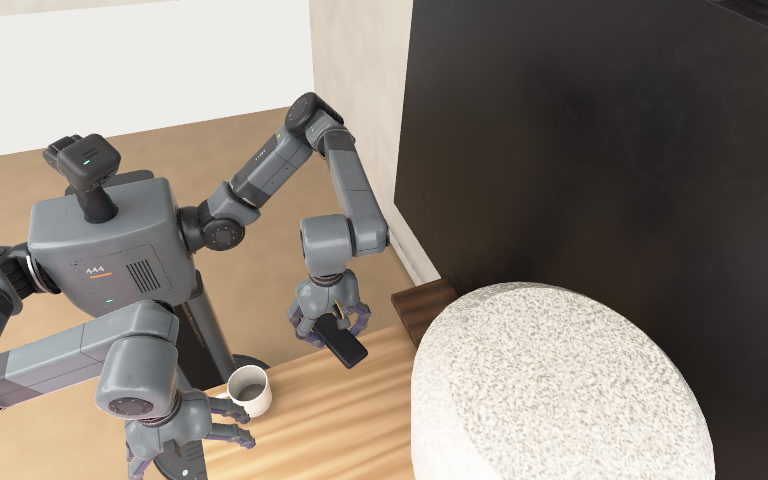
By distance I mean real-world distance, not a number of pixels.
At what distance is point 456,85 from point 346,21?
209.0 cm

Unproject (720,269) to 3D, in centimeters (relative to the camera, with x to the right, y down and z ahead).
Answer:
(42.5, 3.7, 56.7)

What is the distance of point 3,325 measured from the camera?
0.867 meters

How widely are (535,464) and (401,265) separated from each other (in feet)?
8.113

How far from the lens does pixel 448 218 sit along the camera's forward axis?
4.039 feet

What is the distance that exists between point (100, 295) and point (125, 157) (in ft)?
9.542

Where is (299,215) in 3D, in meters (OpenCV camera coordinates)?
(-0.601, -0.174, 3.191)

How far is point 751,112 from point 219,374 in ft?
6.167

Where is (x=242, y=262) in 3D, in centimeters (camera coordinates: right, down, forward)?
(-90.7, 14.4, 287.6)

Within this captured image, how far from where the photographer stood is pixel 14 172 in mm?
3326

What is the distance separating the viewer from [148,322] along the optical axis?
571mm

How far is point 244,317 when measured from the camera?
2.605m

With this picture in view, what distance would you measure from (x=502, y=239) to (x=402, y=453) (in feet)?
1.774

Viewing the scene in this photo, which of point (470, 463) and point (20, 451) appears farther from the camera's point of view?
point (20, 451)

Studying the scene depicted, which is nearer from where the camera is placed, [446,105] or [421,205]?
[446,105]

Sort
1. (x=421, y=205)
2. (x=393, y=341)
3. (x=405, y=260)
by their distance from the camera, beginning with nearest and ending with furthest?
(x=393, y=341) → (x=421, y=205) → (x=405, y=260)

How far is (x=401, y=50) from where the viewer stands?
2208 mm

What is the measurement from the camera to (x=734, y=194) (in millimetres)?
528

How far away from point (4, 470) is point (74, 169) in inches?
79.40

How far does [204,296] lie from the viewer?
1.521 meters

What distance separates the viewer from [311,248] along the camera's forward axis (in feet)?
2.223

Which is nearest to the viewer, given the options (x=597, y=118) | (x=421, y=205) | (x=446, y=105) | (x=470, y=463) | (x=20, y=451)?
(x=470, y=463)
